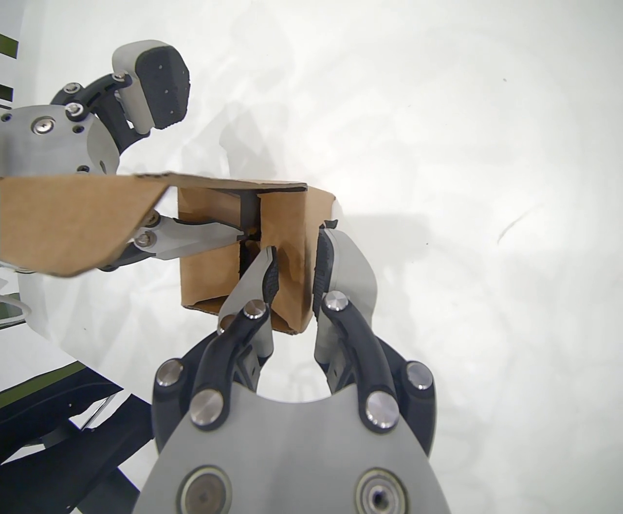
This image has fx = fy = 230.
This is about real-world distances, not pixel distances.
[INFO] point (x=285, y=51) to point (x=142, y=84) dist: 11.4 cm
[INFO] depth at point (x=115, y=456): 56.8 cm
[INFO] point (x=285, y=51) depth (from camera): 18.3 cm
